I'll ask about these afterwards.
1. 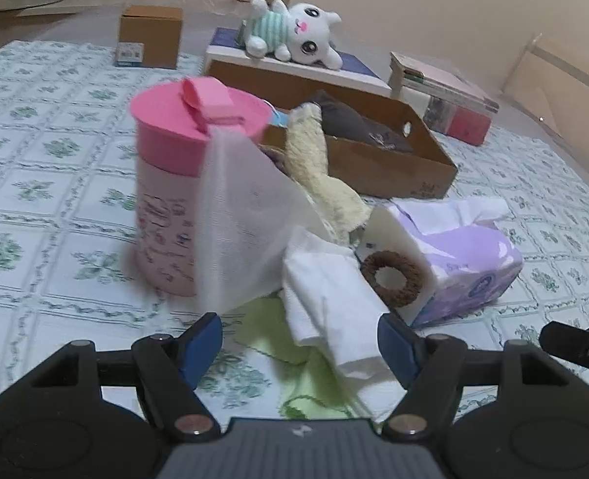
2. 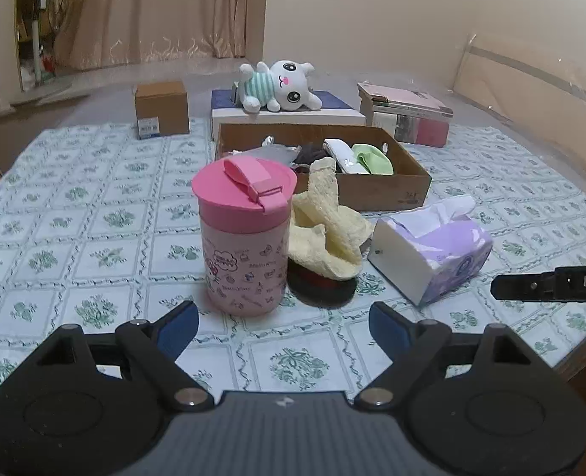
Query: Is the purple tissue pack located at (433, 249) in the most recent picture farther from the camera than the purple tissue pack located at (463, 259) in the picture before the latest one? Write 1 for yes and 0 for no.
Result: 1
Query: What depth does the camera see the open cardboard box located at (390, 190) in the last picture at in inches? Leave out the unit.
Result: 18
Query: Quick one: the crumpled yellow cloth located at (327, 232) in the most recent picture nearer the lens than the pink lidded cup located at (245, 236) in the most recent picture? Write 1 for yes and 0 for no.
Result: 0
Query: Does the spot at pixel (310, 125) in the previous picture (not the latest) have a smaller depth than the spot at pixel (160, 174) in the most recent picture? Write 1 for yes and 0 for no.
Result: 1
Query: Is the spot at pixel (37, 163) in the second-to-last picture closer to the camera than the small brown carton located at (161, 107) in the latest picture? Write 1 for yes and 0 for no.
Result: 1
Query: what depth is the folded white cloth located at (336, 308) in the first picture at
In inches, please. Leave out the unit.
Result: 8
